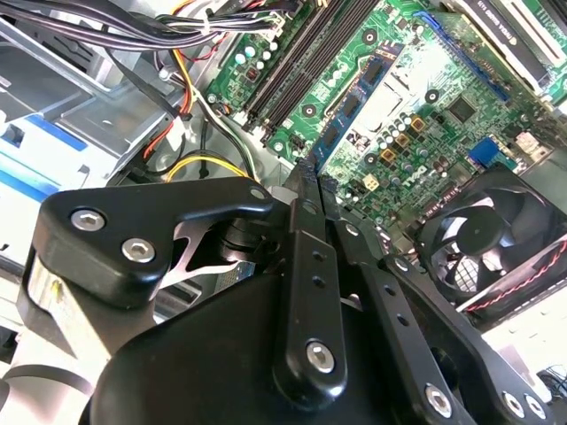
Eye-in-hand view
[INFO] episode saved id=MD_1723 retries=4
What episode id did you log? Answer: The logged episode id is MD_1723.
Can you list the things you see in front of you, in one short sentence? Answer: I see a green circuit board, a blue memory stick, a black fan, bundles of coloured wires, a metal computer case and my black gripper.
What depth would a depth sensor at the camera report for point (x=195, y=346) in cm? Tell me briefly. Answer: Roughly 6.3 centimetres.
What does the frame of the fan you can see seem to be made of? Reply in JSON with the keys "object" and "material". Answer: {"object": "fan frame", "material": "black plastic"}
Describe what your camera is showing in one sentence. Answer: My black gripper is reaching into an open computer case, with its fingertips at a blue memory stick over a green motherboard.
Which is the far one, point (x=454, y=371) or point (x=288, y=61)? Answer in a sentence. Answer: I think point (x=288, y=61).
